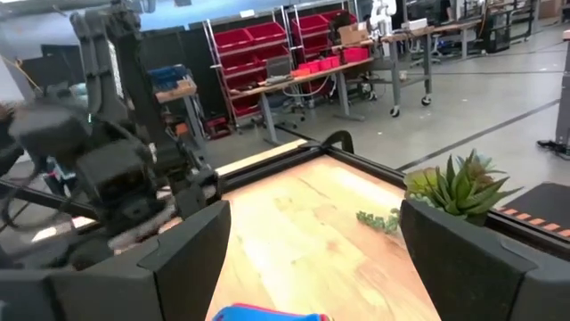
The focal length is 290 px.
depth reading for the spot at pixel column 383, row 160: 2.42 metres
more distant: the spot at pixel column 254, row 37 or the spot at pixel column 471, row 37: the spot at pixel column 471, row 37
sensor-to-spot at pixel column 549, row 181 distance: 1.71 metres
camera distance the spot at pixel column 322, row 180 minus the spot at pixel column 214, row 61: -3.27 metres
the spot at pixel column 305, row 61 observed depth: 4.33 metres
